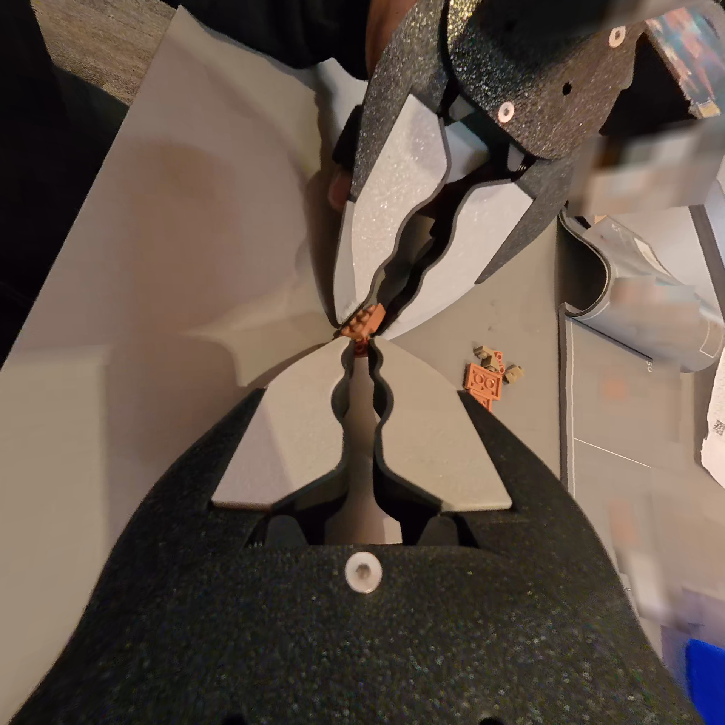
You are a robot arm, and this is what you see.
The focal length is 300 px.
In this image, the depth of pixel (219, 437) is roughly 3.1 in.
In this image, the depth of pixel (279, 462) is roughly 2.8 in.
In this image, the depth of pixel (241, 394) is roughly 5.3 in.
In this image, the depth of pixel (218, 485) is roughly 2.6 in.
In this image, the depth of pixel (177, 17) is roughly 6.9 in.
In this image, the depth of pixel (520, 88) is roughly 4.3 in.
